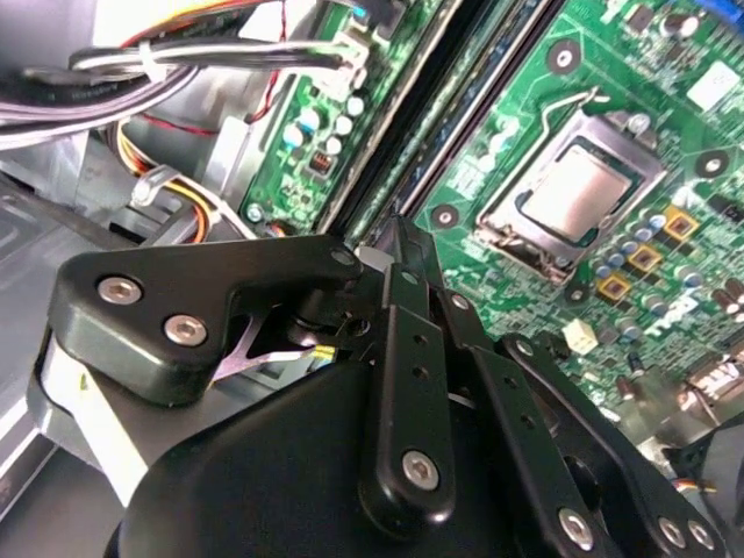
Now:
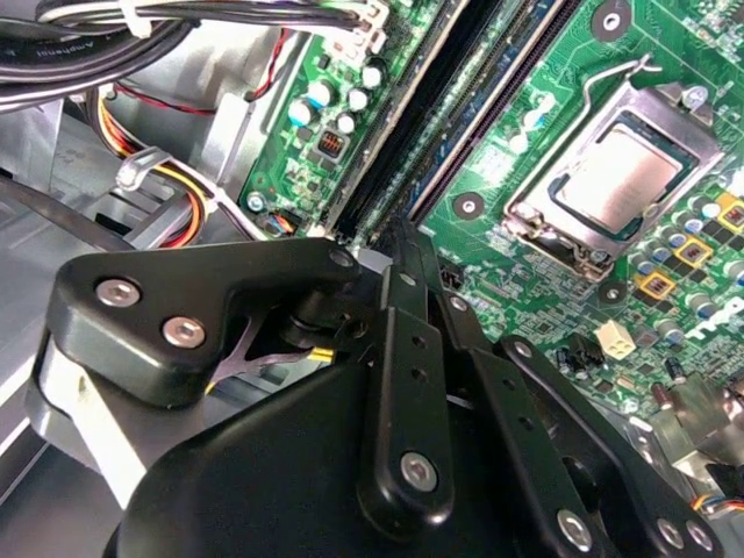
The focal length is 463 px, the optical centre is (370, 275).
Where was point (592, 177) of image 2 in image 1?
[553, 191]
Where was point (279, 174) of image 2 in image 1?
[275, 189]
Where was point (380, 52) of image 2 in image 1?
[363, 85]
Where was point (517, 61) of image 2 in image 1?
[483, 91]
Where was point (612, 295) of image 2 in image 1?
[576, 296]
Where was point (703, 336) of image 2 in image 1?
[660, 333]
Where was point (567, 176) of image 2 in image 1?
[531, 191]
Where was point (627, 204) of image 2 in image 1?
[584, 215]
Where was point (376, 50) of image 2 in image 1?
[358, 85]
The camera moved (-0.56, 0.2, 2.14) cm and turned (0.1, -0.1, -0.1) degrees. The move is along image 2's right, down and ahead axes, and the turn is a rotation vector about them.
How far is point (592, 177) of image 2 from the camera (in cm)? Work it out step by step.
In image 1: (553, 191)
Lens distortion: small
Corrected for the turn = (553, 191) rotated by (-0.1, 0.1, 0.1) degrees = (554, 192)
Shift in x = 554 - 592 = -38 px
Pixels from centre = 554 - 370 = 184 px
Depth = (focal length * move right - pixels from centre * move ahead) / shift = (463 * (-0.56) - 184 * 2.14) / (-38) = (-259.28 - 393.76) / (-38) = -653.04 / (-38) = 17.2 cm
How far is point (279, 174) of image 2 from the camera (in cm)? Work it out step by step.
In image 1: (275, 189)
Lens distortion: small
Corrected for the turn = (275, 189) rotated by (-0.1, 0.1, 0.1) degrees = (276, 190)
Shift in y = 190 - 174 = 16 px
Pixels from centre = 190 - 275 = -85 px
Depth = (focal length * move down - pixels from centre * move ahead) / shift = (463 * 0.2 - (-85) * 2.14) / 16 = (92.6 - (-181.9)) / 16 = 274.5 / 16 = 17.2 cm
